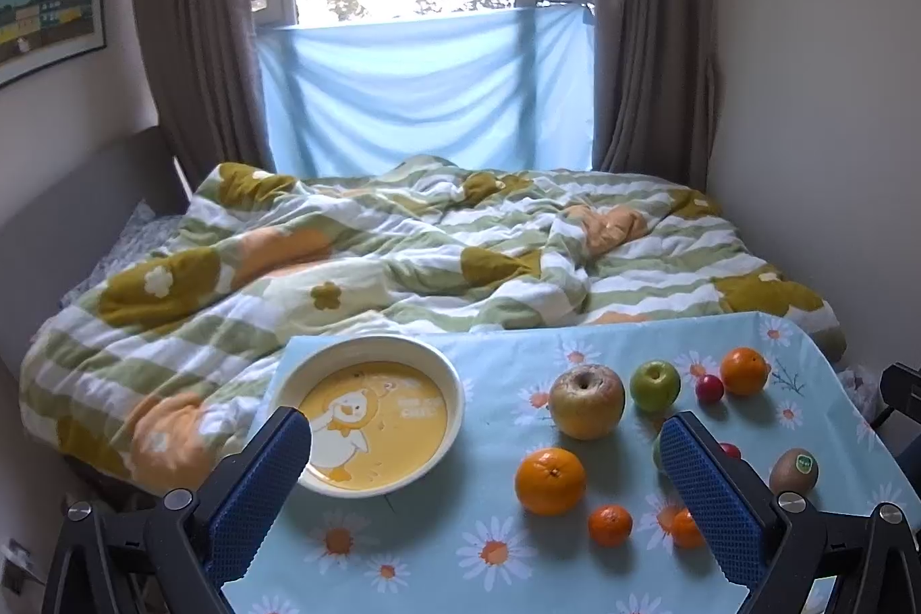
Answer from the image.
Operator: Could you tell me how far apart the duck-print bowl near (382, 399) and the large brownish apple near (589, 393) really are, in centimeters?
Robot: Roughly 21.2 cm
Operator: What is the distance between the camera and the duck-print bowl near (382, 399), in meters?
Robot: Roughly 0.418 m
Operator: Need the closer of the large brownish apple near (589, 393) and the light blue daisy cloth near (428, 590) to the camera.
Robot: The light blue daisy cloth
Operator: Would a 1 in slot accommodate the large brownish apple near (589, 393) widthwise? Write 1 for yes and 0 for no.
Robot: 0
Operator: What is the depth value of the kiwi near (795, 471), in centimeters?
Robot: Roughly 27.7 cm
